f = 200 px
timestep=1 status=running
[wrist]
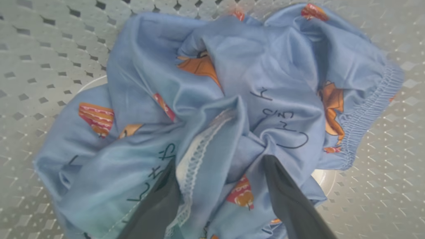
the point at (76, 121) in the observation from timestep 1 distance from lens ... 4.5 inches
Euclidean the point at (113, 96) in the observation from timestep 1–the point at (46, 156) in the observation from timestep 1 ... 1.8 inches
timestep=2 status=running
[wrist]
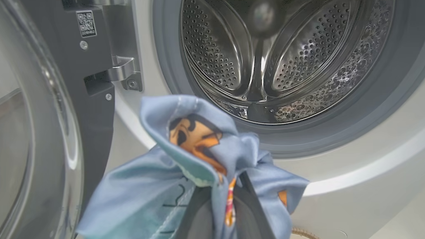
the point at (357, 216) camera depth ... 12.5 inches
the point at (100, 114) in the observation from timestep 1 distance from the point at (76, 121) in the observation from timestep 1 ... 0.5 inches
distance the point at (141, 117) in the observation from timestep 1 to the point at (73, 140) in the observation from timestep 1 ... 1.5 inches
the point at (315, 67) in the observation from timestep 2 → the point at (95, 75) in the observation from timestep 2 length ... 18.3 inches
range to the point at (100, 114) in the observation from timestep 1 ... 4.7 inches
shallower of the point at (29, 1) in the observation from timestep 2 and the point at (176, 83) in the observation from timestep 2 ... The point at (29, 1) in the observation from timestep 2
